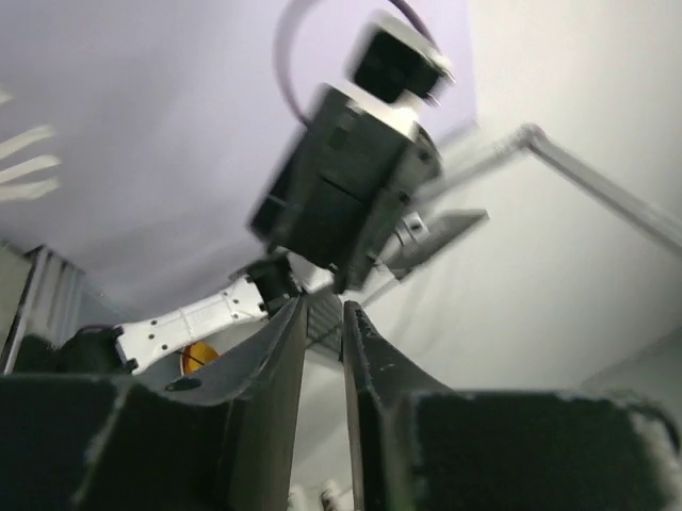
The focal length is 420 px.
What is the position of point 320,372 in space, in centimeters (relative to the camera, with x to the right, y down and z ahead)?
(-5.8, 34.0, 124.6)

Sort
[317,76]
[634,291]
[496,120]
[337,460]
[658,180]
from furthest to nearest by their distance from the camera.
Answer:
[634,291] > [337,460] > [658,180] > [496,120] > [317,76]

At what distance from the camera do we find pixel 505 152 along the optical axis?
0.87 metres

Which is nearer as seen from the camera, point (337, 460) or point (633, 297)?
point (337, 460)

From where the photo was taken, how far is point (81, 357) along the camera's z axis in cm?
50.3

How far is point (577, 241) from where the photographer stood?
1368 millimetres

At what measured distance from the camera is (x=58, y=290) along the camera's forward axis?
2.301 ft

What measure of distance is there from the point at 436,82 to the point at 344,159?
7.6 cm

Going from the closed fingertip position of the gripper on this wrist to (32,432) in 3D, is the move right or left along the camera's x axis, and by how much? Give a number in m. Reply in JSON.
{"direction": "left", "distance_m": 0.017}

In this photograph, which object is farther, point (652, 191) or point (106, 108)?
point (652, 191)

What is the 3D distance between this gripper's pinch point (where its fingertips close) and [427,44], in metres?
0.20

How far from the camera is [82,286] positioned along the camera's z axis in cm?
77.0

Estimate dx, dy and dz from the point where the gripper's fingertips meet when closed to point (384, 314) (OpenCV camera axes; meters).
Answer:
(0.139, 0.151, 1.099)

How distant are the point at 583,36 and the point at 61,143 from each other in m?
1.02

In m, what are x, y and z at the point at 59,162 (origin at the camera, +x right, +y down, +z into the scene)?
(-0.434, -0.149, 0.639)

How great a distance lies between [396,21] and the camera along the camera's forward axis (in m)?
0.26

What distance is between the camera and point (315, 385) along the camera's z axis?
1280 millimetres

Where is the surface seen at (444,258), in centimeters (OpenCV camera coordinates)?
(30.0, 0.0, 118.9)

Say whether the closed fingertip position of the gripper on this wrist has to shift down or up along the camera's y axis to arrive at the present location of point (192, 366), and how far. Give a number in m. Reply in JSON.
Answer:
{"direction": "down", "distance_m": 0.221}

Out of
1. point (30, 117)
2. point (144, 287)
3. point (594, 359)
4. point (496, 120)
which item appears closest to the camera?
point (30, 117)

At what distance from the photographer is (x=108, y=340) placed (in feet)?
1.70

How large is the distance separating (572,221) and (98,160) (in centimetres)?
128.2

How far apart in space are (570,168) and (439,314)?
2.206 feet

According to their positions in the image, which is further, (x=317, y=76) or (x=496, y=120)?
(x=496, y=120)

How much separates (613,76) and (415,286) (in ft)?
2.34

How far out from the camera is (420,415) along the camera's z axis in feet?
0.11

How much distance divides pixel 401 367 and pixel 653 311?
238.5 cm
